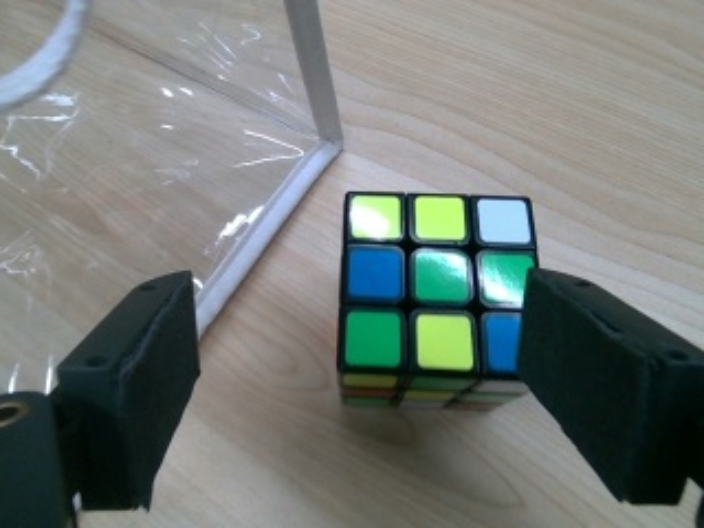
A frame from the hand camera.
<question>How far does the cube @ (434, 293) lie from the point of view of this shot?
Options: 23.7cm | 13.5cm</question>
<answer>13.5cm</answer>
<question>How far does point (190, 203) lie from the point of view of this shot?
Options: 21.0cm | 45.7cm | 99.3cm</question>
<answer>21.0cm</answer>
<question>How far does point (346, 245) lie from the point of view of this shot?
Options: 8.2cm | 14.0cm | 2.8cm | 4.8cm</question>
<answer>14.0cm</answer>
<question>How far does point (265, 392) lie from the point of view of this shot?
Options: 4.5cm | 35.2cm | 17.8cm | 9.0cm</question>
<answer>17.8cm</answer>
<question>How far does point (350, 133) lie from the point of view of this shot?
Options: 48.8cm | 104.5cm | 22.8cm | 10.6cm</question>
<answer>22.8cm</answer>
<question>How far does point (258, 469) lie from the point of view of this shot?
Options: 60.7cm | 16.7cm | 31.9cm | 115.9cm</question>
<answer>16.7cm</answer>
